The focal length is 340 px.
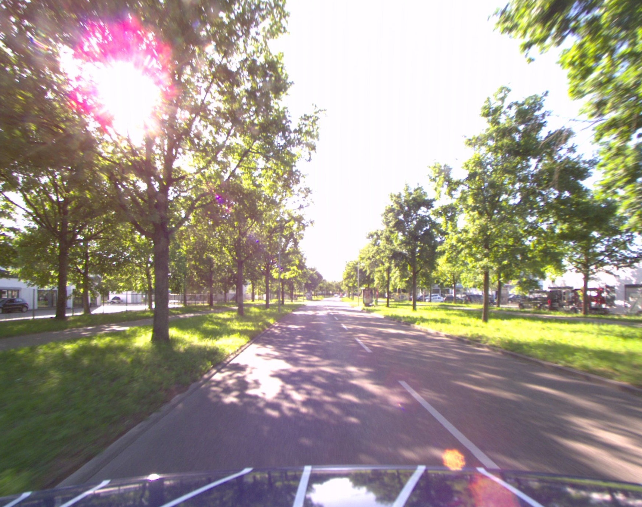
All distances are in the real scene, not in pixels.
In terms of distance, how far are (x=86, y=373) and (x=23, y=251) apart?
20232 mm

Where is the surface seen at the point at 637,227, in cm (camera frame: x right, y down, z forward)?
(727, -56, 821)

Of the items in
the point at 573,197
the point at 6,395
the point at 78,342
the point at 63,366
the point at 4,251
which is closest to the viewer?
the point at 6,395

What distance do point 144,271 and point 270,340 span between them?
76.1 feet

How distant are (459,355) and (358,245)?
4568 centimetres

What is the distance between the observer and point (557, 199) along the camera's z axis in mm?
13463

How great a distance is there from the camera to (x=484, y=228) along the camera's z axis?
13.8 meters

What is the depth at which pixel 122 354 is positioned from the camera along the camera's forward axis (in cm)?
828

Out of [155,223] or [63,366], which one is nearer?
[63,366]

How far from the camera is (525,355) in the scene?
844 centimetres

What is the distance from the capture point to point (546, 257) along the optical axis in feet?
44.8

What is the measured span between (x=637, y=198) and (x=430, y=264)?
1769 centimetres

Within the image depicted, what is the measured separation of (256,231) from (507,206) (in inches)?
587

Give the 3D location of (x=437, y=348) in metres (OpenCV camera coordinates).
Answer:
(3.61, 2.97, 10.31)

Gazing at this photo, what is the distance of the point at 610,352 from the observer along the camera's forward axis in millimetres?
8603

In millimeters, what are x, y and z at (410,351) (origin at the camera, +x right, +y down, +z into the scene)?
(2587, 2869, 9585)

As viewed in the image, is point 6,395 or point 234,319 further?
point 234,319

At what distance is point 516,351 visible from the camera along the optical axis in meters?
8.80

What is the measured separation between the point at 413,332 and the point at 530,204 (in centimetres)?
676

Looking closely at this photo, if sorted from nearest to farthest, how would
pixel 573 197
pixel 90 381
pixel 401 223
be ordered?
pixel 90 381
pixel 573 197
pixel 401 223

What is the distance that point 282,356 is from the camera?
8.91 metres

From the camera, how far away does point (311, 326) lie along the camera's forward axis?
55.7 ft

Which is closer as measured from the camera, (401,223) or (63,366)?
(63,366)
